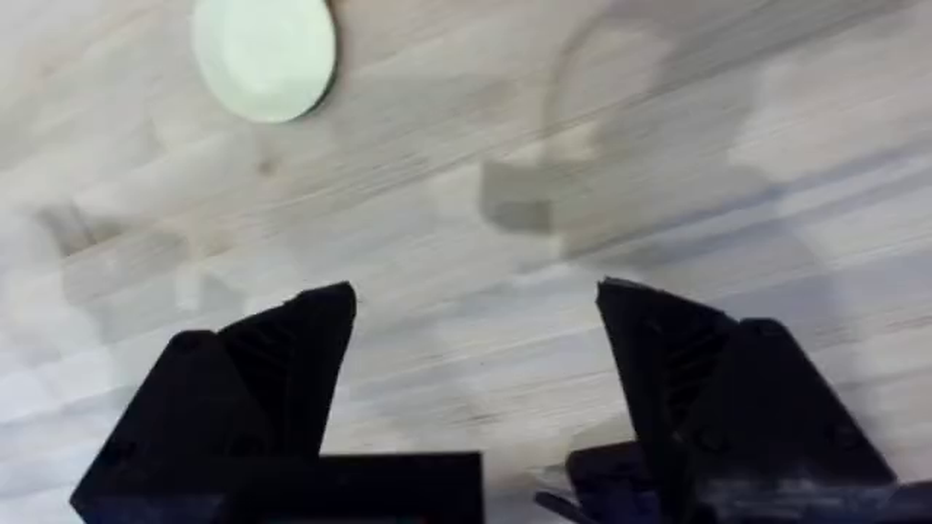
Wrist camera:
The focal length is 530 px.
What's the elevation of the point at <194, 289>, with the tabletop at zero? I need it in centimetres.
0.0
